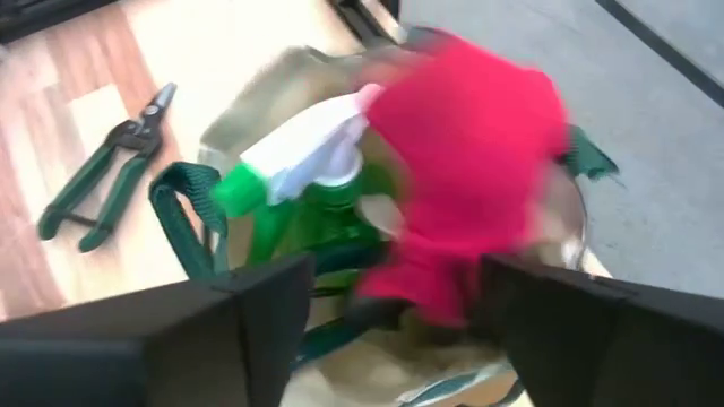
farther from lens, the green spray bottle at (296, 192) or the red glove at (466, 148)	The green spray bottle
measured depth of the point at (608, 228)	1188 millimetres
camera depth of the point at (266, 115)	171 millimetres
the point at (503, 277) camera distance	98 millimetres
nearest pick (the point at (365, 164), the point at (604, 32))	The point at (365, 164)
